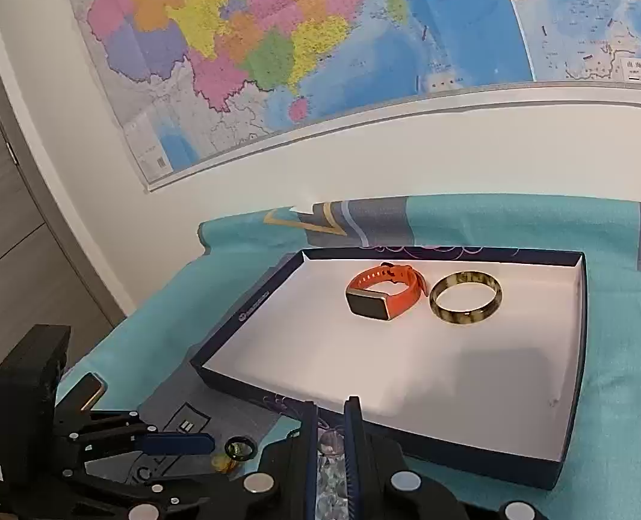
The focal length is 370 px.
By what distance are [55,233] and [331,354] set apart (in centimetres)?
140.8

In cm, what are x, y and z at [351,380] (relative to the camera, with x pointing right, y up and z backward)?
(2.3, -8.9, -26.0)

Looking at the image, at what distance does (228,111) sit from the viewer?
510 mm

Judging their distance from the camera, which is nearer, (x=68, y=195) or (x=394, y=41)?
(x=394, y=41)

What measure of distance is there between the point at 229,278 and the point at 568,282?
429 mm

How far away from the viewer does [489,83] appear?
0.295 m

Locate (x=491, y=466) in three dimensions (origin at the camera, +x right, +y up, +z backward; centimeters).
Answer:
(8.7, -10.1, -14.9)

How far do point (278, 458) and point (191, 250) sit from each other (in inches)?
31.32

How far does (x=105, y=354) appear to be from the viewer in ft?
1.512

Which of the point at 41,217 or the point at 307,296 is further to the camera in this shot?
the point at 41,217

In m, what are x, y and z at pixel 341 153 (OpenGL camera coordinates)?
(0.025, 0.133, -0.446)

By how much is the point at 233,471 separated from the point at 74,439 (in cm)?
11.5

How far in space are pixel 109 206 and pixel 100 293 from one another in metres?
0.531

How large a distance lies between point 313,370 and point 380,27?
339 mm

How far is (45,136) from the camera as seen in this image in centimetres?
105.9

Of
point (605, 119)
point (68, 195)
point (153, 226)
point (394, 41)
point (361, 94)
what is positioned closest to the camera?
point (605, 119)

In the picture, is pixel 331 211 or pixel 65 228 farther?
pixel 65 228

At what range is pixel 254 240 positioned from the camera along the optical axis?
1.962ft

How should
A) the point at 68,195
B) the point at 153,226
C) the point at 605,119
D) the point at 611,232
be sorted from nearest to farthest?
the point at 605,119
the point at 611,232
the point at 153,226
the point at 68,195

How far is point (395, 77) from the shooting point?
1.142 feet

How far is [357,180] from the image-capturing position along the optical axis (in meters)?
0.453

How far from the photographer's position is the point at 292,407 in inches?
9.15

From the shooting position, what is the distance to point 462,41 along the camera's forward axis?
0.286m
